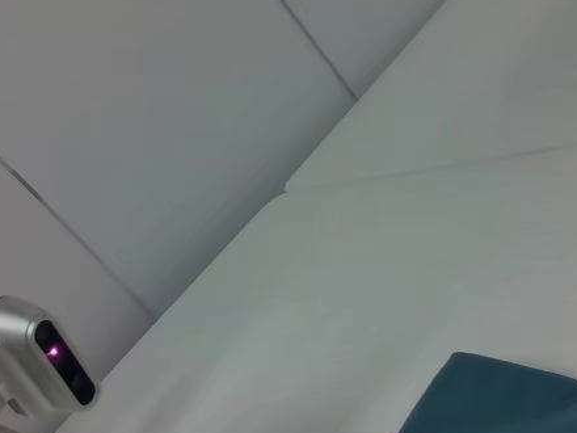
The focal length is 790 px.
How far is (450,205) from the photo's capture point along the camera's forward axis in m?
0.632

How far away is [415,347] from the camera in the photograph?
502mm

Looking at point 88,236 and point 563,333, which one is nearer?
point 563,333

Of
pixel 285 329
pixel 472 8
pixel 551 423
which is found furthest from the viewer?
pixel 472 8

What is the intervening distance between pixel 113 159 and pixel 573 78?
518mm

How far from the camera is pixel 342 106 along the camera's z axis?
107.2cm

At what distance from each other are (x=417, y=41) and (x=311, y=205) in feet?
1.137

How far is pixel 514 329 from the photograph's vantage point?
1.472 feet

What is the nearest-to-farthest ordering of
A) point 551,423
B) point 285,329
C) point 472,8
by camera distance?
point 551,423 < point 285,329 < point 472,8

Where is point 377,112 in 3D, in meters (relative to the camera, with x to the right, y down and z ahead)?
(0.105, -0.124, 0.950)

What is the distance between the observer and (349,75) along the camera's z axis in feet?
3.526

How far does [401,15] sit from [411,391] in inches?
29.77

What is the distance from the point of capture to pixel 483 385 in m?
0.424

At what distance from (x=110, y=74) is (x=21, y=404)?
1.595 feet

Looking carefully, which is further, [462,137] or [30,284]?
[30,284]

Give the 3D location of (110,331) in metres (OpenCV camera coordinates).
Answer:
(-0.208, 0.135, 0.928)

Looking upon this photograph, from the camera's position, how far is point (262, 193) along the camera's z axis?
3.340 feet

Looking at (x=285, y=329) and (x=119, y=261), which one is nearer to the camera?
(x=285, y=329)

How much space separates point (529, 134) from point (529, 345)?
0.254 meters

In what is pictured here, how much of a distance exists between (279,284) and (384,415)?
0.284 m

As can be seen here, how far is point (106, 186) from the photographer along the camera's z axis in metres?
0.929

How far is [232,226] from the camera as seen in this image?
99.9 cm

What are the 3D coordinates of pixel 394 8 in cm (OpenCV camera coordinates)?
(14.6, -28.8, 110.9)
